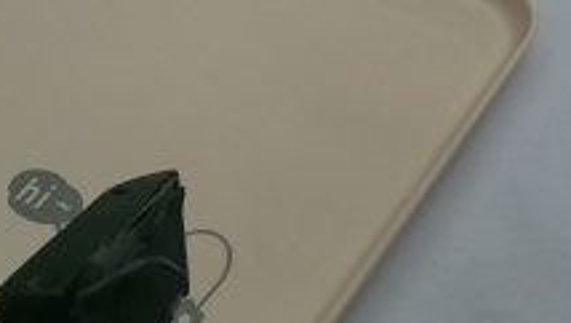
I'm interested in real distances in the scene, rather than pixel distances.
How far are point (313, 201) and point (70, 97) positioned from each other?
111 mm

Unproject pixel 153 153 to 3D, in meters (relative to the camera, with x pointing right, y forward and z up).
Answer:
(-0.047, 0.217, 0.003)

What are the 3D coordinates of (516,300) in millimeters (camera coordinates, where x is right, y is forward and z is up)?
(70, 167, -42)

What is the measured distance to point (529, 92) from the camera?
21.3 cm

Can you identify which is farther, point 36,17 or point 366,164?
point 36,17

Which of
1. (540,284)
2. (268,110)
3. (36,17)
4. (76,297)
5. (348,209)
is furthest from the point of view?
(36,17)

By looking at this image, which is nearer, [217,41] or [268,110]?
[268,110]

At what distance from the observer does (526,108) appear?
0.21 meters

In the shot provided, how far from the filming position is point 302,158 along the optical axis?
20.7 cm

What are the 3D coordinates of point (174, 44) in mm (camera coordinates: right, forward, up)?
(-45, 251, 49)

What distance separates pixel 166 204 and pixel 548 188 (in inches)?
5.61

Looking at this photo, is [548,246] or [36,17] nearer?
[548,246]

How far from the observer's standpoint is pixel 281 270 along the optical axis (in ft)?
0.60

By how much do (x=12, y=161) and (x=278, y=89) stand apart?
10.1 centimetres

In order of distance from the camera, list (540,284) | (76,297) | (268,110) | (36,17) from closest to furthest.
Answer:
(76,297) < (540,284) < (268,110) < (36,17)

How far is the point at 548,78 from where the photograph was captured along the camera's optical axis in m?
0.22

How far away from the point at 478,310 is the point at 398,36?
0.391ft

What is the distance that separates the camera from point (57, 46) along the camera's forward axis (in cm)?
26.0

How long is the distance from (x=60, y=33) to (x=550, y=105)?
20.7 centimetres

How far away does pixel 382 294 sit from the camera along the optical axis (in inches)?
6.85

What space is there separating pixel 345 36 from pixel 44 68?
4.92 inches

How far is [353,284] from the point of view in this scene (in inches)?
6.76

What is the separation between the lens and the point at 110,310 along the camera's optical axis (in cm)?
7.6
